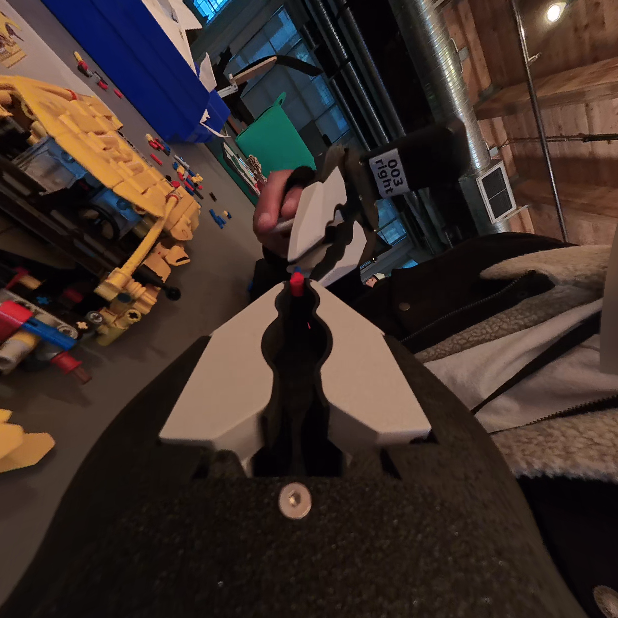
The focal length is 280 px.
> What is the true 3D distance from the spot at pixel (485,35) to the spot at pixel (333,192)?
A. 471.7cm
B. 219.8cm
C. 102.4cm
A
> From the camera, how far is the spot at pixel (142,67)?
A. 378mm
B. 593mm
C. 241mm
A
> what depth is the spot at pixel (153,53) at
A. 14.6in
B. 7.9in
A
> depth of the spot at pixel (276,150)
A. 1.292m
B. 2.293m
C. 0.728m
A
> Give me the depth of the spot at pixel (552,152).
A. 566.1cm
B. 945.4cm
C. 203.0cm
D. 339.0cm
D
